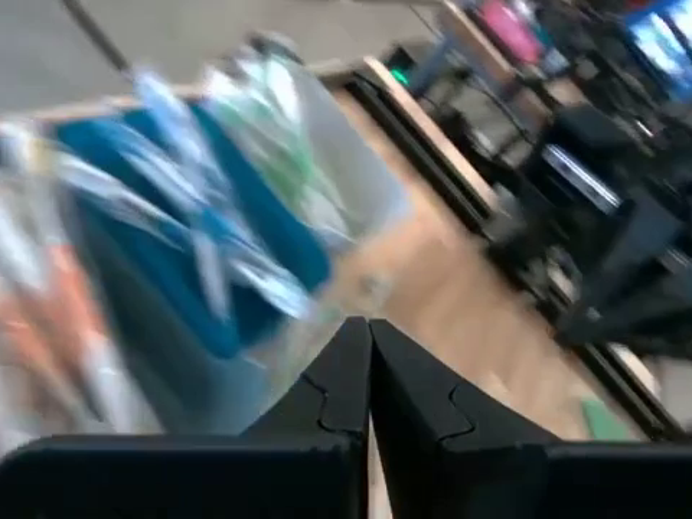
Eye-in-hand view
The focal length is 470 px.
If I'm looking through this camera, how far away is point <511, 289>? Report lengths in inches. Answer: It's roughly 27.4 in from the lens.
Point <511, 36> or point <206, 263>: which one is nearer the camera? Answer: Point <206, 263>, I think.
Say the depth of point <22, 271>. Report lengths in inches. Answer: Approximately 8.7 in.
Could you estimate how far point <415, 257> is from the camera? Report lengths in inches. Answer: That's 22.8 in.
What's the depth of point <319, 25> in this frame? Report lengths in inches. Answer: I'd estimate 113.1 in.
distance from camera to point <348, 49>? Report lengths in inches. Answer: Maybe 115.2 in.
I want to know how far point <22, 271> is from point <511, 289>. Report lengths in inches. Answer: They're about 24.5 in apart.
